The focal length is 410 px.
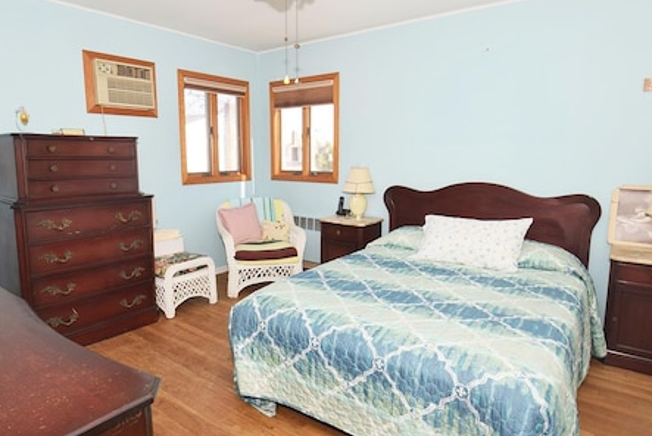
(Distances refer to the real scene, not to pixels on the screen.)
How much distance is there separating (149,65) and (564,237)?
386cm

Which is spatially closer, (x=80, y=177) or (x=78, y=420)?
(x=78, y=420)

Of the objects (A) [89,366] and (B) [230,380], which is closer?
(A) [89,366]

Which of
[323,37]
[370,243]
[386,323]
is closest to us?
[386,323]

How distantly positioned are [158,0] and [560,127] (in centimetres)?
328

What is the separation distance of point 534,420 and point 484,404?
170 millimetres

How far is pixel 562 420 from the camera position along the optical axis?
1.60m

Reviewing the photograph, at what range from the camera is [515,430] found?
158cm

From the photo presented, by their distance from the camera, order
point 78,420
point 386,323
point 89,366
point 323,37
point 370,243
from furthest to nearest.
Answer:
1. point 323,37
2. point 370,243
3. point 386,323
4. point 89,366
5. point 78,420

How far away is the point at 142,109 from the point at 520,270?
11.4 ft

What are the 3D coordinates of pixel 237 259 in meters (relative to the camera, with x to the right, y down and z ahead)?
(-0.84, 0.39, 3.88)

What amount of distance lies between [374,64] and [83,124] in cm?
272

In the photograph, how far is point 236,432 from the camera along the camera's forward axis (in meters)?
2.17

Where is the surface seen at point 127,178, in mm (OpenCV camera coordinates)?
(-1608, -319, 3256)

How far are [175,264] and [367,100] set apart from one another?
2412 mm

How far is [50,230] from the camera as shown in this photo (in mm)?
2780

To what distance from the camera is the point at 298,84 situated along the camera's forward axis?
459cm

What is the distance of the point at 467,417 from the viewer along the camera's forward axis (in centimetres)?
169

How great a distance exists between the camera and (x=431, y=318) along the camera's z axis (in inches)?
81.2

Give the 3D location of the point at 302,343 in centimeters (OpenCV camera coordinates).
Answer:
(-12, 62, 209)

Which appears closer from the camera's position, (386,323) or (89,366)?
(89,366)

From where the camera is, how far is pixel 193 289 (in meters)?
3.75

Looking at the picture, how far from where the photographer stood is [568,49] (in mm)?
3135
